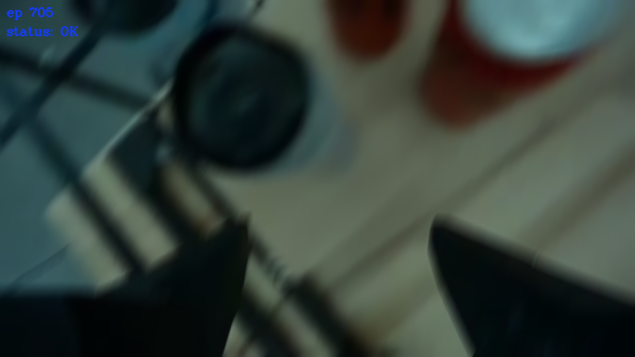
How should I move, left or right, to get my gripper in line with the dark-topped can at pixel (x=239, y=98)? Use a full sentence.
The dark-topped can at pixel (x=239, y=98) is positioned to the gripper's left.
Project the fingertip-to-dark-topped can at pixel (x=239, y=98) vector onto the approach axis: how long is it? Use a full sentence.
Along the tool axis, the dark-topped can at pixel (x=239, y=98) sits beyond the tool tip by 0.6 inches.
